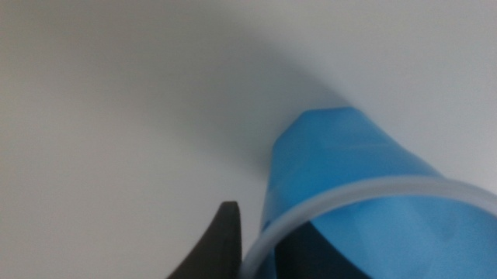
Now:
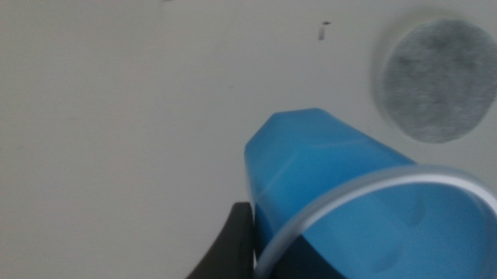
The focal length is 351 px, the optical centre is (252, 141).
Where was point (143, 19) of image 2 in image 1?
out of view
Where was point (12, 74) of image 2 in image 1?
out of view
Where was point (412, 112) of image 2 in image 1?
out of view
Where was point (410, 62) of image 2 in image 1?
out of view
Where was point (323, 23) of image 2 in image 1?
out of view
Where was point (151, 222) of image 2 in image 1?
out of view
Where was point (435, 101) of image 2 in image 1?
out of view
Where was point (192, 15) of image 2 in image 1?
out of view
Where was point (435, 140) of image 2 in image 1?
out of view
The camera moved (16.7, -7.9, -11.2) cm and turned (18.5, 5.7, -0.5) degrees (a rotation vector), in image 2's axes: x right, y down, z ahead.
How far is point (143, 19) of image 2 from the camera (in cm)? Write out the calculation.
Same point in image 1: out of view, so can't triangulate
Depth ≈ 24.3 cm
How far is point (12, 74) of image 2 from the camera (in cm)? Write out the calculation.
Same point in image 1: out of view, so can't triangulate
Depth ≈ 23.9 cm
